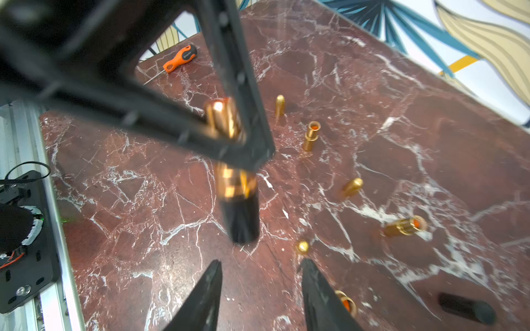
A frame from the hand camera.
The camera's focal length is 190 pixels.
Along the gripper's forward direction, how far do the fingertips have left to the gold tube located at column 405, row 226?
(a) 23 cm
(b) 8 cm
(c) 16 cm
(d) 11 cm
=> (d) 11 cm
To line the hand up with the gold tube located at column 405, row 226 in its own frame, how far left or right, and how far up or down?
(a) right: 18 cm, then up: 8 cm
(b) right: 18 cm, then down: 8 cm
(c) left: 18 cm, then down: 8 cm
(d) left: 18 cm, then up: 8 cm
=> (b) right: 18 cm, then down: 8 cm
